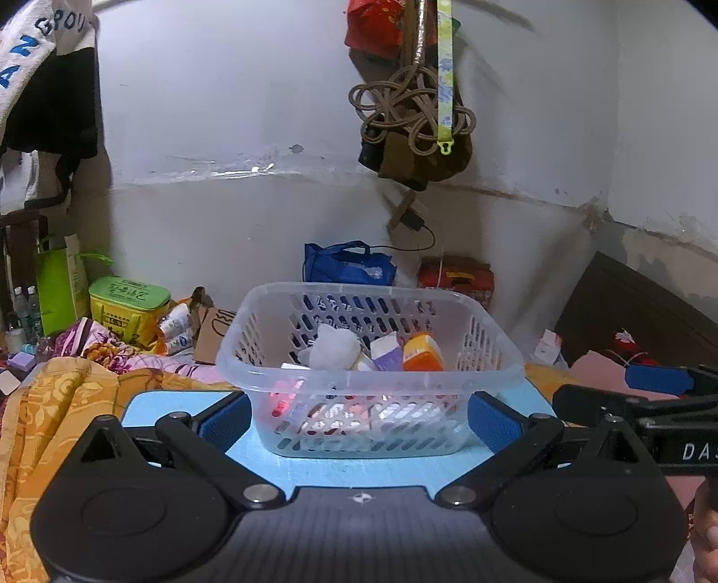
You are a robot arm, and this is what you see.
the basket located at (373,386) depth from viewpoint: 254 mm
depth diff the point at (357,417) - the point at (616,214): -679 mm
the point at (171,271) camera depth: 950 mm
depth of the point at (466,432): 326 mm
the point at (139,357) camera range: 776 mm
